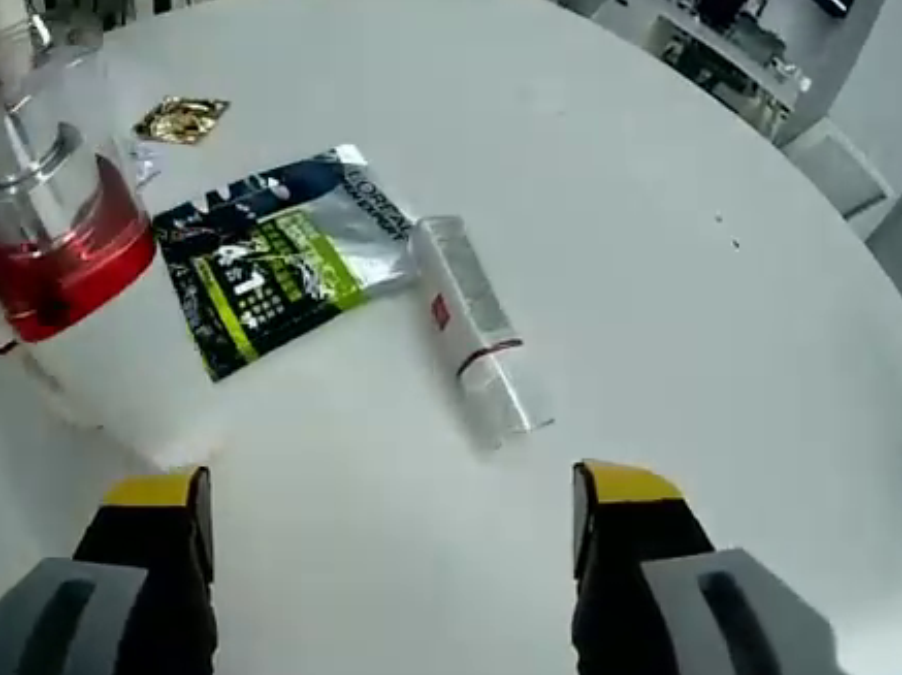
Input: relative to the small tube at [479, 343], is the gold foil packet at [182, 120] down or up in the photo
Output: up
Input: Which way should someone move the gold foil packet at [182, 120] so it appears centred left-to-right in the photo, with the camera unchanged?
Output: right
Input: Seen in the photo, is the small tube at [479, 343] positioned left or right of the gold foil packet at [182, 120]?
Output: right
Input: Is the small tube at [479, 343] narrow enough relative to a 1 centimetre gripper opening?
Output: no
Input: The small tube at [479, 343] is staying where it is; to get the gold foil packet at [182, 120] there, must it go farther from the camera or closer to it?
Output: closer
